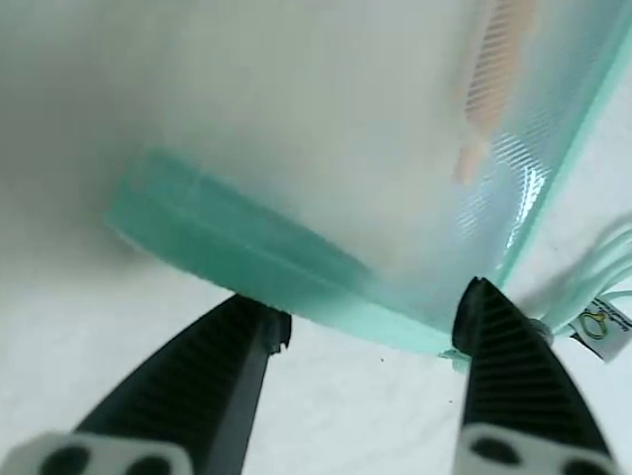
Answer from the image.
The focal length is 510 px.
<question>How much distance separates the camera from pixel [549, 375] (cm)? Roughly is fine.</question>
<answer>10 cm</answer>
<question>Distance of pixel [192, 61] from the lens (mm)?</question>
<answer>124 mm</answer>
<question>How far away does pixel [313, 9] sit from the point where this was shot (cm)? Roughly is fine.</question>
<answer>14 cm</answer>
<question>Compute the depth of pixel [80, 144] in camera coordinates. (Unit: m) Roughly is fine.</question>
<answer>0.11 m</answer>
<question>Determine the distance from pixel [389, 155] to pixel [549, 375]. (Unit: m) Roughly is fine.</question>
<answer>0.09 m</answer>
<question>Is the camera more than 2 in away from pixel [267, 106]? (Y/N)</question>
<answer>Y</answer>
